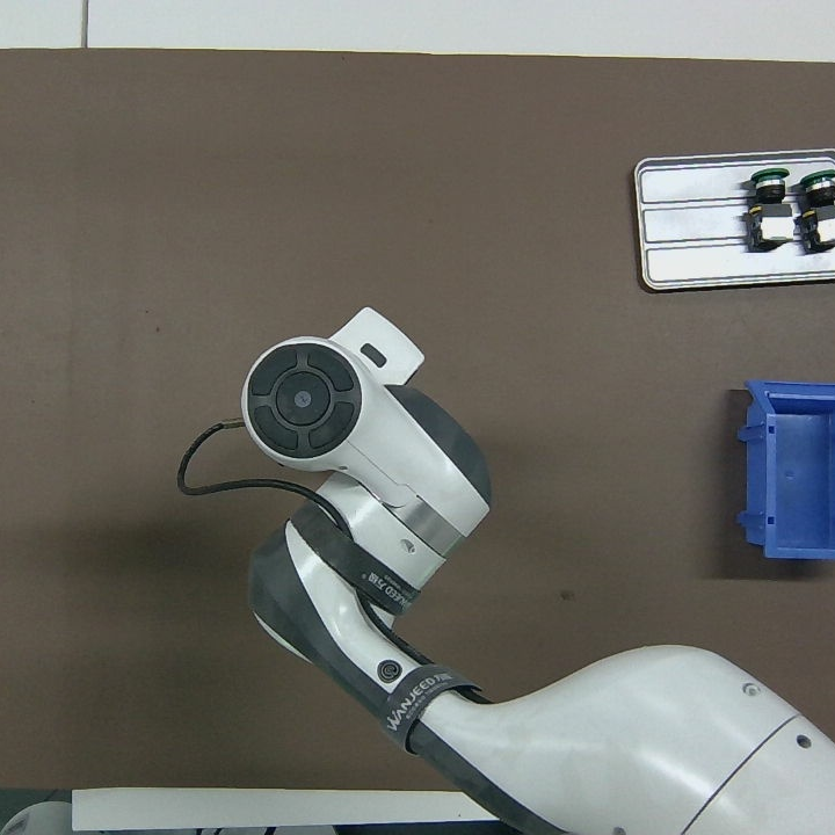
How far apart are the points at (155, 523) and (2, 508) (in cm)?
16.2
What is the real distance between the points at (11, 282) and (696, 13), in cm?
81.6
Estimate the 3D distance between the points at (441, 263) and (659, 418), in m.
0.289
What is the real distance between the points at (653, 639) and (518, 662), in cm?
14.4
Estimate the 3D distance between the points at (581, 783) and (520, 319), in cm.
55.8
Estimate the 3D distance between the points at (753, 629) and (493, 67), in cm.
67.1
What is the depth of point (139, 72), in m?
0.882
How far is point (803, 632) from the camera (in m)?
0.839
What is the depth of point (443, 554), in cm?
51.8
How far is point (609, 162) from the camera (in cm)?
88.0
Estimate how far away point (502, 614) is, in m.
0.837
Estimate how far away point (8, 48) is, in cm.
88.6
